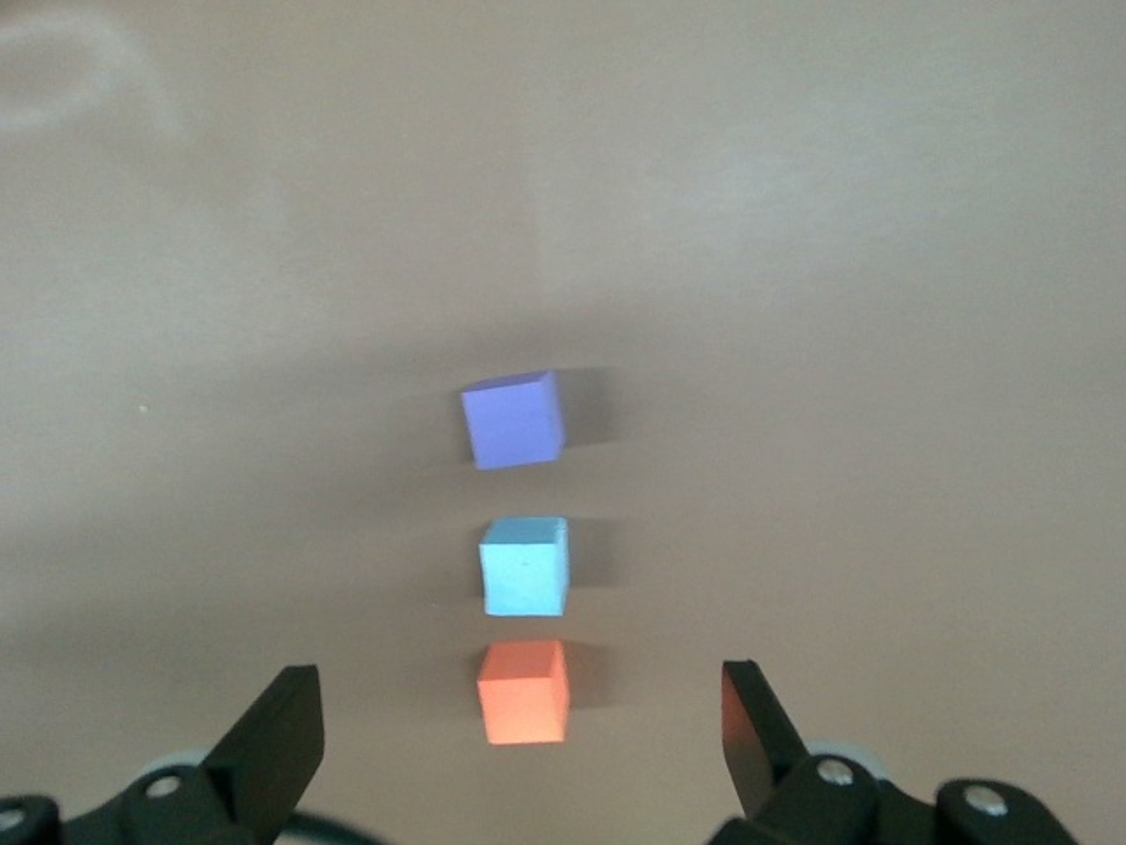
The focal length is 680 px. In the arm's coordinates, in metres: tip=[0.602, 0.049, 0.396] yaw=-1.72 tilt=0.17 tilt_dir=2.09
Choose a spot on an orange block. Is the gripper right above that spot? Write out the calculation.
Orange block: at (521, 682)
Going straight down, the gripper lands at: (615, 391)
Offset right in the image: about -0.072 m
Offset up in the image: about -0.233 m
Image right, in the arm's axes = (cos(yaw), sin(yaw)) = (cos(-1.72), sin(-1.72)) = (-0.149, -0.989)
Image up, in the arm's axes = (-sin(yaw), cos(yaw)) = (0.989, -0.149)
Move = offset right * image right + offset up * image up = -0.072 * (-0.149, -0.989) + (-0.233) * (0.989, -0.149) = (-0.220, 0.106) m
New position = tip + move = (0.602, 0.049) + (-0.220, 0.106) = (0.382, 0.155) m
Distance to move = sqrt((-0.220)^2 + 0.106^2) = 0.244 m
Lined up (within 0.02 m)? 0.244 >= 0.02, so no
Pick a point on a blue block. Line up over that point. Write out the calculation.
Blue block: at (525, 571)
Going straight down, the gripper lands at: (615, 391)
Offset right in the image: about -0.066 m
Offset up in the image: about -0.132 m
Image right, in the arm's axes = (cos(yaw), sin(yaw)) = (cos(-1.72), sin(-1.72)) = (-0.149, -0.989)
Image up, in the arm's axes = (-sin(yaw), cos(yaw)) = (0.989, -0.149)
Move = offset right * image right + offset up * image up = -0.066 * (-0.149, -0.989) + (-0.132) * (0.989, -0.149) = (-0.121, 0.085) m
New position = tip + move = (0.602, 0.049) + (-0.121, 0.085) = (0.481, 0.134) m
Distance to move = sqrt((-0.121)^2 + 0.085^2) = 0.148 m
Lined up already (within 0.02 m)? 0.148 >= 0.02, so no
